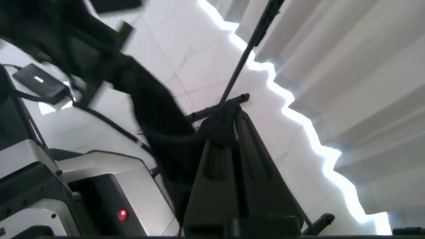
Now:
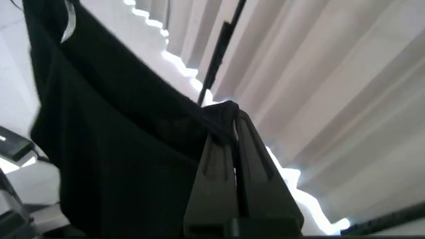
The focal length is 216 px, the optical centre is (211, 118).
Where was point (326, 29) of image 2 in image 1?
out of view
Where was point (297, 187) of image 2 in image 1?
[335, 169]
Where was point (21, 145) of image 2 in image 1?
[57, 89]
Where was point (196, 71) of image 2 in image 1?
[236, 24]
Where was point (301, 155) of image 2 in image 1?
[346, 135]
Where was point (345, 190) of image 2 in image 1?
[394, 181]
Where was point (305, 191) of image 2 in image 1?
[343, 174]
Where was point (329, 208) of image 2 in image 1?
[368, 197]
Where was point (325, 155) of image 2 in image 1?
[377, 139]
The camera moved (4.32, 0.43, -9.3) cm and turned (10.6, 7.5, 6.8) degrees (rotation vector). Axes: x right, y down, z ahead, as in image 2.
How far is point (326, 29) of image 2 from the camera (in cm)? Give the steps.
In image 1: out of view, so can't triangulate
Estimated depth ≈ 91.8 cm
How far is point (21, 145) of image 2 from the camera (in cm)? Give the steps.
In image 1: (57, 89)
Lens distortion: too large to triangulate
Estimated depth ≈ 91.3 cm
